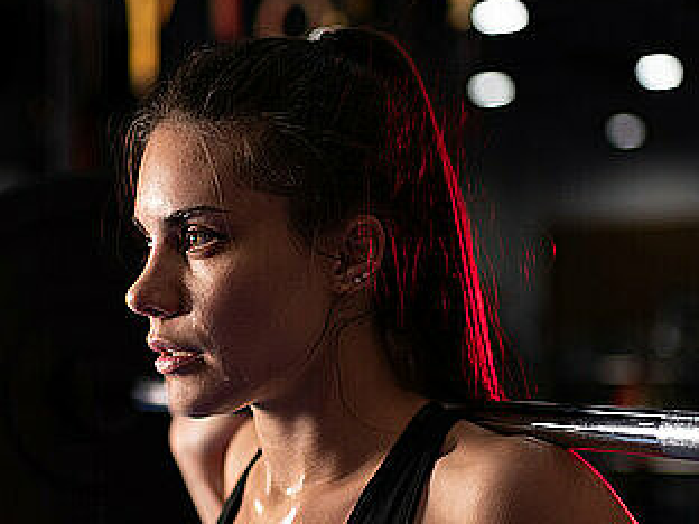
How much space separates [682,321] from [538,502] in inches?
318

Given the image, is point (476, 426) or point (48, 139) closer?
point (476, 426)

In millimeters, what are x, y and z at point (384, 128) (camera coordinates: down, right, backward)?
(-117, 30, -1149)

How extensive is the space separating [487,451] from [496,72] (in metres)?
8.02

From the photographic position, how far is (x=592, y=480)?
102 centimetres

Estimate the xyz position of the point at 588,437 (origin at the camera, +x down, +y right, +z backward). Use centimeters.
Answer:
(14, 18, -100)

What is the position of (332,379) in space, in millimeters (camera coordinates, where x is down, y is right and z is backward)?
(104, -15, -1145)

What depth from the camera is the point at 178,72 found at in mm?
1184

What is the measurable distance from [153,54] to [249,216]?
2.26 m

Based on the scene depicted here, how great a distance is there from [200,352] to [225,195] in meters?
0.13

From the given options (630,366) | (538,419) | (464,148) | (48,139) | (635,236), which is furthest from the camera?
(635,236)

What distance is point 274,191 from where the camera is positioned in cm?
109

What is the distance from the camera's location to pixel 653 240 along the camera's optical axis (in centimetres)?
1019

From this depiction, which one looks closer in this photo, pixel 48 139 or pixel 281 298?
pixel 281 298

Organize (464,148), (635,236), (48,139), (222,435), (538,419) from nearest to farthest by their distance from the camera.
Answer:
(538,419)
(464,148)
(222,435)
(48,139)
(635,236)

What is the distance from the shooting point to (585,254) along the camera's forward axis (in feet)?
34.6

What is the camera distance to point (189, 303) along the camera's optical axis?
1.07 metres

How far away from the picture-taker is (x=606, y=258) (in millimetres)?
10496

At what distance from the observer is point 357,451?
1.15 m

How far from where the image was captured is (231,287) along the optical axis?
107 centimetres

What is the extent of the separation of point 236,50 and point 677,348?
7736 millimetres

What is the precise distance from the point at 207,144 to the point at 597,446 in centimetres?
40
